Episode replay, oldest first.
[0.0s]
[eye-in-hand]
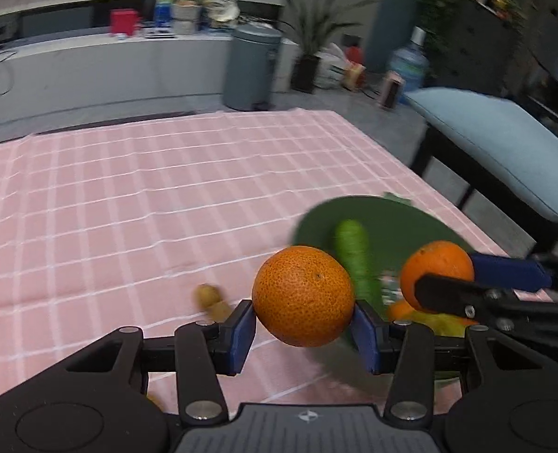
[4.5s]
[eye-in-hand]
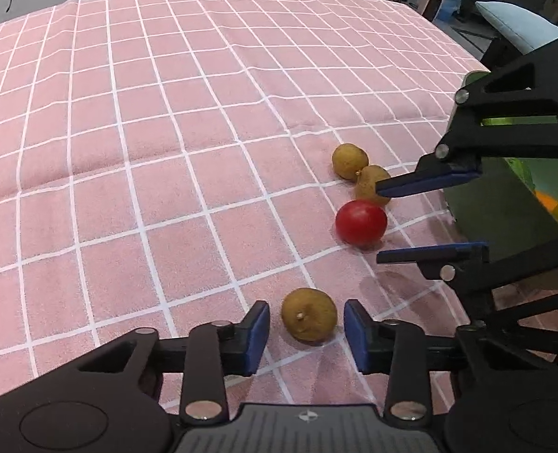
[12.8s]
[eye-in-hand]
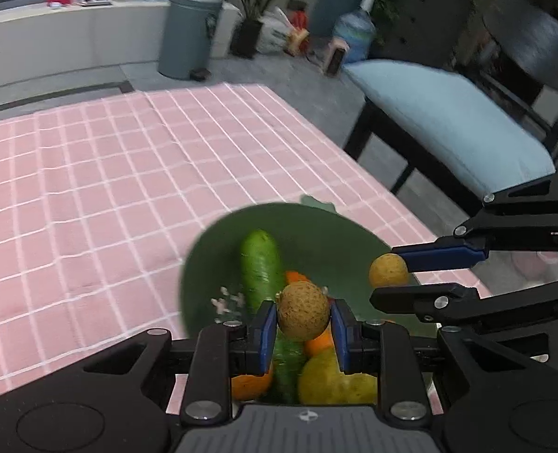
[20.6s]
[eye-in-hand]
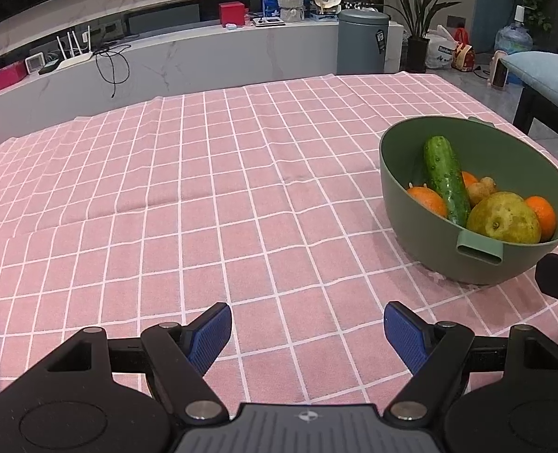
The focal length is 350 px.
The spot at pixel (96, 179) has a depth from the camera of 42 cm.
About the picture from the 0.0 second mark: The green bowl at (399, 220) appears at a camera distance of 33 cm.
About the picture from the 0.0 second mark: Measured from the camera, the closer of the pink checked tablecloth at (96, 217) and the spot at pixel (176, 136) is the pink checked tablecloth at (96, 217).
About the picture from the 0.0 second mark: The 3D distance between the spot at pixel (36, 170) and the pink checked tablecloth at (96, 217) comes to 15 cm.
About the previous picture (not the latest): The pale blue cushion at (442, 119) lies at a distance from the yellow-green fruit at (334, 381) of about 51 cm.
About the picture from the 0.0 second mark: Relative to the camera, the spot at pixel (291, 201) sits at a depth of 43 cm.
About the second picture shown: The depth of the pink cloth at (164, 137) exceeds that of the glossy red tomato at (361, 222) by 3 cm.
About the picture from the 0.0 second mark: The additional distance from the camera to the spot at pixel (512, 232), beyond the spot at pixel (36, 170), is 86 cm.
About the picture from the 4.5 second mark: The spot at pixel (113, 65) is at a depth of 26 cm.
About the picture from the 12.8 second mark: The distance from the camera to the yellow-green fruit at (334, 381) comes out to 19 cm.
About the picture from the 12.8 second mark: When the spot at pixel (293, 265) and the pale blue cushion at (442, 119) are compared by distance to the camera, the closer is the spot at pixel (293, 265).
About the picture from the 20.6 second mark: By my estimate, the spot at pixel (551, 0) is 151 cm from the camera.
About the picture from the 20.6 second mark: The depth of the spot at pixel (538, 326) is 22 cm.
